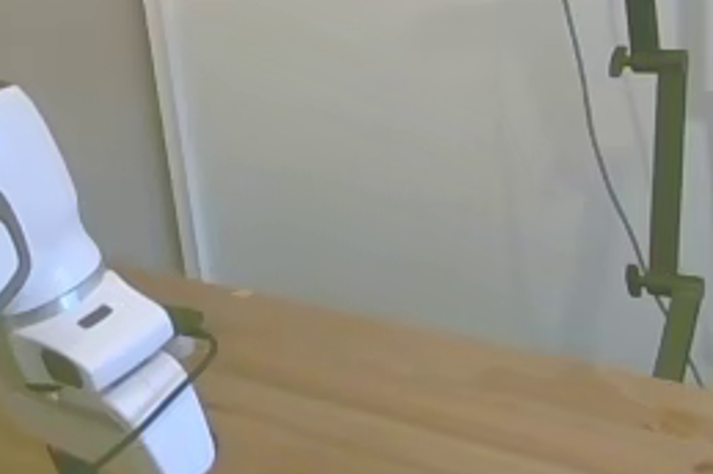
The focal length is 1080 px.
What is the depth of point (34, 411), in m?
0.720
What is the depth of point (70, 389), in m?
0.632
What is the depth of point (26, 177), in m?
0.615
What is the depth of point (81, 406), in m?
0.665
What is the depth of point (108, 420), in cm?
64.4
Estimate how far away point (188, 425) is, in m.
0.620
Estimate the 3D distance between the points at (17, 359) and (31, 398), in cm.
8.7
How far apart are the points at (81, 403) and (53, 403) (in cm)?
3.6
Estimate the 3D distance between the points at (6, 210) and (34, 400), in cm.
18.2
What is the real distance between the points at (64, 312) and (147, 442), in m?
0.089
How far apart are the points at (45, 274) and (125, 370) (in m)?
0.074
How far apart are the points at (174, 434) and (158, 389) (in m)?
0.027
